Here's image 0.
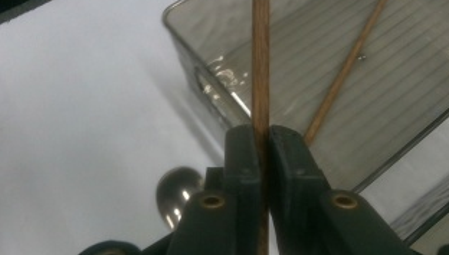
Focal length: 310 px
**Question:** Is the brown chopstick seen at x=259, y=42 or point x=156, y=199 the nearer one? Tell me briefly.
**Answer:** It looks like the brown chopstick seen at x=259, y=42 is nearer.

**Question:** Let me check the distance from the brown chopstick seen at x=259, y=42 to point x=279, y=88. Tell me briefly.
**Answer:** About 17.0 cm apart.

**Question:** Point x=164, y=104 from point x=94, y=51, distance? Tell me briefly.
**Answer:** My estimate is 9.0 cm.

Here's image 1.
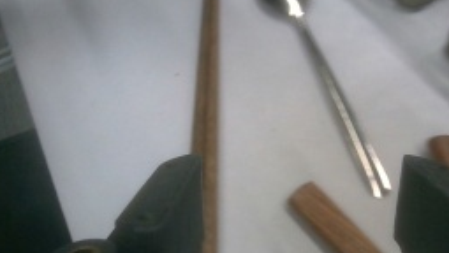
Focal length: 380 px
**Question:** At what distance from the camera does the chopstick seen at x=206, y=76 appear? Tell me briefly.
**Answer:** Looks like 23.9 cm.

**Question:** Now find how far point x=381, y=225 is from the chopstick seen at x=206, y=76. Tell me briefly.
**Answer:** Straight line: 13.3 cm.

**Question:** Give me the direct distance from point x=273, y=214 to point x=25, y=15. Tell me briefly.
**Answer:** Close to 23.7 cm.

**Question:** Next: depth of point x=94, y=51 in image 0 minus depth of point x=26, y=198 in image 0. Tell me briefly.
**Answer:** Approximately 4.9 cm.

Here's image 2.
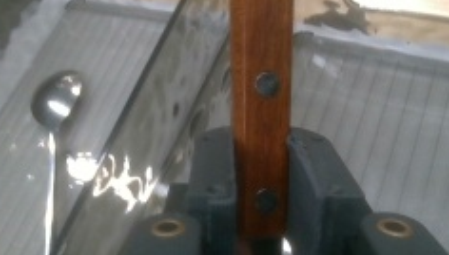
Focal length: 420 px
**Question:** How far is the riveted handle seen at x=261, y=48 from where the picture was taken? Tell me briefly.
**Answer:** I'd estimate 7.9 cm.

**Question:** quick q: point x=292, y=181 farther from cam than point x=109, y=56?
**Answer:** no

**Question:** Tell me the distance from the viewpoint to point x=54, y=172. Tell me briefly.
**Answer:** Close to 26.2 cm.

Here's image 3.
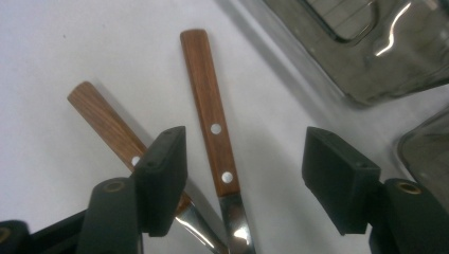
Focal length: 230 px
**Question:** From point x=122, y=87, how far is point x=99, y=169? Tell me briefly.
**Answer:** It comes to 5.4 cm.

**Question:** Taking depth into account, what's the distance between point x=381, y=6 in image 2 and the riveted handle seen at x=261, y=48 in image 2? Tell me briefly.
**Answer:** My estimate is 17.9 cm.

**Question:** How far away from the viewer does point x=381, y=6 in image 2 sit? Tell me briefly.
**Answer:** 23.1 cm from the camera.

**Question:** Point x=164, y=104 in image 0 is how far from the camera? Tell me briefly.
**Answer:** Approximately 25.9 cm.

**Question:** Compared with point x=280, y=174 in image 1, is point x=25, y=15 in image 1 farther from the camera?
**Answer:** yes

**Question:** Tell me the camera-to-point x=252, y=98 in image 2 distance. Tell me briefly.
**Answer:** The camera is 8.0 cm from point x=252, y=98 in image 2.

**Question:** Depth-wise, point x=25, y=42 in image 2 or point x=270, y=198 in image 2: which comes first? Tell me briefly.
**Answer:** Point x=270, y=198 in image 2, it seems.

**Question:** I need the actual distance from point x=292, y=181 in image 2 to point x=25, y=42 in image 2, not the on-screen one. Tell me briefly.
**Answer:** Roughly 28.5 cm in a straight line.

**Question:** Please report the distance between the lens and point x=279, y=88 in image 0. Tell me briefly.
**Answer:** It's 25.4 cm away.

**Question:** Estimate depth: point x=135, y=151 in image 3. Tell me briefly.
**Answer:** Roughly 13.0 cm from the viewpoint.

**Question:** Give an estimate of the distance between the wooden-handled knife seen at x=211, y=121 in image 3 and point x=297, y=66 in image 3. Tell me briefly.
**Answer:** About 6.3 cm apart.

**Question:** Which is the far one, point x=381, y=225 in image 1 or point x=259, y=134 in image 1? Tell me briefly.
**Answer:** It would be point x=259, y=134 in image 1.

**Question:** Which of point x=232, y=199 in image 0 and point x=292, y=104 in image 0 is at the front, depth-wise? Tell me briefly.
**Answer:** I'd say point x=232, y=199 in image 0.

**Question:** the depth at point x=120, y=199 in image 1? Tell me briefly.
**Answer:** Estimated at 20.6 cm.

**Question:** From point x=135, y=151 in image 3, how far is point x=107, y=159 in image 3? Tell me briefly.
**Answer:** I'd say 2.7 cm.

